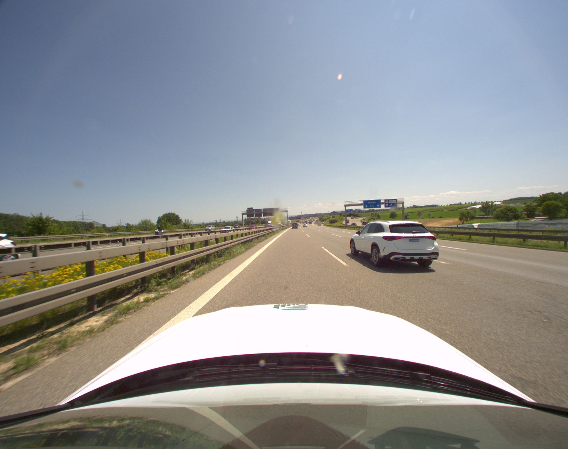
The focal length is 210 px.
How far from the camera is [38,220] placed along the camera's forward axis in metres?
27.3

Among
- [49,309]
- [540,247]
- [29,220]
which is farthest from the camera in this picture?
[29,220]

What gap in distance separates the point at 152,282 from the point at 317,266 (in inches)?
200

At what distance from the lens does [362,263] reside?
8.32 meters

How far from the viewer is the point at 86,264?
3937 millimetres

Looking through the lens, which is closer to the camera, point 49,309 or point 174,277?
point 49,309

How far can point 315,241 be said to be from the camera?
18.9 m

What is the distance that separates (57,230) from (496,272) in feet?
145

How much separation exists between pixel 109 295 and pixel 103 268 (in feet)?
5.33

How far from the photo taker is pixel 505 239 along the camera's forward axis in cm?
1464

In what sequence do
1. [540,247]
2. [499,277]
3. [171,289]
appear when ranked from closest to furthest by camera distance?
[171,289], [499,277], [540,247]

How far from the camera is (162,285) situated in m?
5.56

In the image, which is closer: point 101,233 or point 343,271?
point 343,271

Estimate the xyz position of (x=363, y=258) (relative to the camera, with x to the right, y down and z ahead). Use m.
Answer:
(3.25, 1.50, 9.09)

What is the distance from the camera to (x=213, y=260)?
9174 mm

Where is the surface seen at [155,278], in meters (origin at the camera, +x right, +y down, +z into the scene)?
(-3.75, 1.56, 6.04)

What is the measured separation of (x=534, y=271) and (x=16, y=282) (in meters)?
12.7

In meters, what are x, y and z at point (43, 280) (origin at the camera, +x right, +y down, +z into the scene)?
(-5.17, 1.20, 4.50)

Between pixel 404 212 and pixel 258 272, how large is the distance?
68.0 m

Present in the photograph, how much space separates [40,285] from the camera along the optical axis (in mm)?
4340

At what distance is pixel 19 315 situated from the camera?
2.57 m

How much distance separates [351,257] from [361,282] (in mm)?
4400

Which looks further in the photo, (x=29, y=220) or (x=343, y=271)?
(x=29, y=220)
